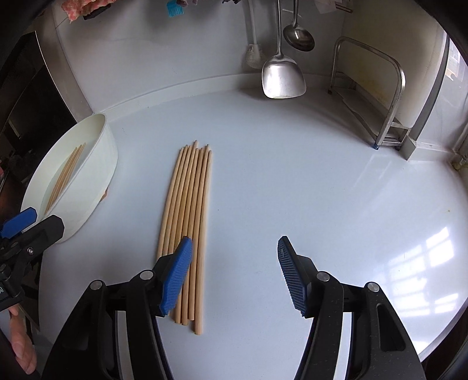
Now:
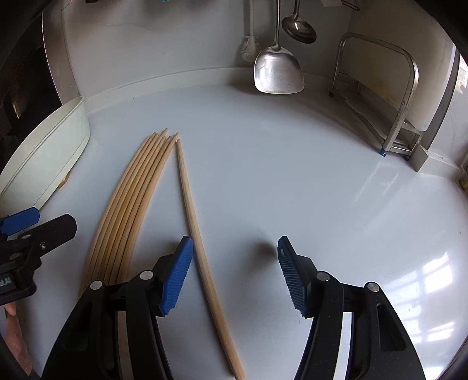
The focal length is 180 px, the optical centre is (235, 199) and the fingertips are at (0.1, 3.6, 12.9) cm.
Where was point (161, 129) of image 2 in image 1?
[191, 141]
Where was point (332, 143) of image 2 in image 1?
[332, 142]
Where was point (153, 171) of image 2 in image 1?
[193, 181]
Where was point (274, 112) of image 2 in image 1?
[283, 117]
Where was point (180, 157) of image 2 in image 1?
[208, 167]
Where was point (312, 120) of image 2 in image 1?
[313, 121]
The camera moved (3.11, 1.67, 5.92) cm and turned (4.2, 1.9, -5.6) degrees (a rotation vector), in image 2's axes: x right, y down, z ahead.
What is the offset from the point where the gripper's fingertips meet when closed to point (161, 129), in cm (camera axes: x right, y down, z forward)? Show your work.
In image 1: (191, 141)
Lens distortion: too large to triangulate
Depth by eye ≈ 23.1 cm
Right of the camera ≈ -10.6 cm
Down from the camera ≈ -10.2 cm
From the fingertips = (right, down, depth) - fingertips = (-10.6, -10.2, 23.1) - (0.1, 3.6, 12.9) = (-10.7, -13.8, 10.2) cm
Between the fingers? no
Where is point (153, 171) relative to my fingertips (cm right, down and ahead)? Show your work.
In image 1: (193, 181)
Lens distortion: too large to triangulate
Depth by eye ≈ 17.3 cm
Right of the camera ≈ -8.6 cm
Down from the camera ≈ -3.0 cm
From the fingertips = (right, down, depth) - fingertips = (-8.6, -3.0, 17.3) - (0.1, 3.6, 12.9) = (-8.7, -6.6, 4.4) cm
Between the fingers? no
